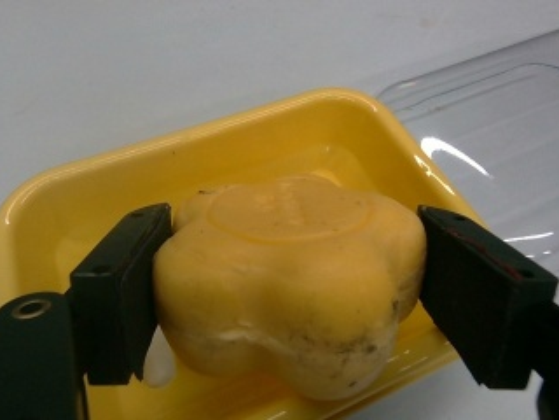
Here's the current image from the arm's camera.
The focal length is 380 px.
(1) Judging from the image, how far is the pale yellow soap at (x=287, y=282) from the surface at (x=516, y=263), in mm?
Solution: 44 mm
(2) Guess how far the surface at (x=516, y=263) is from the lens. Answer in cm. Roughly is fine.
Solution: 8 cm
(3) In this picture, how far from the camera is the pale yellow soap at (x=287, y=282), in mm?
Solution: 74 mm
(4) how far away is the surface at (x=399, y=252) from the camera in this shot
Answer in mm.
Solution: 85 mm
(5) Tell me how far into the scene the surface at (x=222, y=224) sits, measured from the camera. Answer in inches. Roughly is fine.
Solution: 3 in
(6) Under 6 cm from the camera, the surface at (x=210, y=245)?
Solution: No
